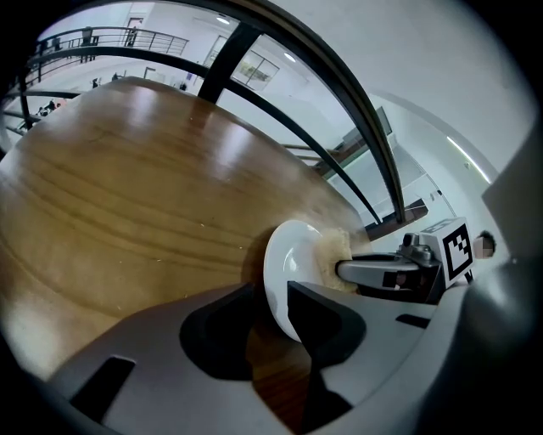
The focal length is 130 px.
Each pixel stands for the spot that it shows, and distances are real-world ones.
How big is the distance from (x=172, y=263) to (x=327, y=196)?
37.5 centimetres

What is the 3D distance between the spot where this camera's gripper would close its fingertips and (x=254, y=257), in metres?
0.032

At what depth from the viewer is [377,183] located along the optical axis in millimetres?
2941

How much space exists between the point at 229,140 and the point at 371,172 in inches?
172.38

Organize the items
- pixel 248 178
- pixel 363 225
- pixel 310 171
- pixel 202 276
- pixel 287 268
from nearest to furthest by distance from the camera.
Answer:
pixel 202 276, pixel 287 268, pixel 248 178, pixel 310 171, pixel 363 225

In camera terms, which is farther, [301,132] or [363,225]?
[363,225]

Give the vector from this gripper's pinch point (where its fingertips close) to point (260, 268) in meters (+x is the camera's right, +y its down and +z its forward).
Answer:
(-0.020, -0.003, 0.013)

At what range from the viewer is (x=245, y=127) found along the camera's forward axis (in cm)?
24.1

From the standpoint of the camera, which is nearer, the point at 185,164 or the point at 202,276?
the point at 202,276

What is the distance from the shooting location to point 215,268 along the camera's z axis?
0.096 metres

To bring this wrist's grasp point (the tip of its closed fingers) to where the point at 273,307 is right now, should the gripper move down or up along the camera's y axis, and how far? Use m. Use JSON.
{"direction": "down", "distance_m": 0.036}

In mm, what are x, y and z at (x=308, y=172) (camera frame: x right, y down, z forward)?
(103, -126, 343)

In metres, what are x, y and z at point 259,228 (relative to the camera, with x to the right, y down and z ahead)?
(-0.014, 0.013, 0.145)

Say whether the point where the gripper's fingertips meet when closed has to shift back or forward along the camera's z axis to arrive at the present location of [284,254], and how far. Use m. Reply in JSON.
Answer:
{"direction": "forward", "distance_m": 0.029}

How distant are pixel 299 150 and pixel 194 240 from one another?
2260 mm

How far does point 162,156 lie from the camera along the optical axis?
0.340 ft

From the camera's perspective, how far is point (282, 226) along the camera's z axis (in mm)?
145

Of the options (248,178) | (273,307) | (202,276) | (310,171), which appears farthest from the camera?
(310,171)

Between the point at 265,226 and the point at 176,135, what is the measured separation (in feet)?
0.541

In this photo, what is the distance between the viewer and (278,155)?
269mm

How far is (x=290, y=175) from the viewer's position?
0.261 m

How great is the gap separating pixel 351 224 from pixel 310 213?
0.906ft

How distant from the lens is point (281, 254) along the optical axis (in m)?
0.137

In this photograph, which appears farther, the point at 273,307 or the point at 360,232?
the point at 360,232

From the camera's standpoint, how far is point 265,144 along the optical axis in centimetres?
25.6

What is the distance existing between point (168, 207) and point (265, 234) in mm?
101

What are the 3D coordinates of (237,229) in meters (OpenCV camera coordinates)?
(-0.035, 0.012, 0.126)
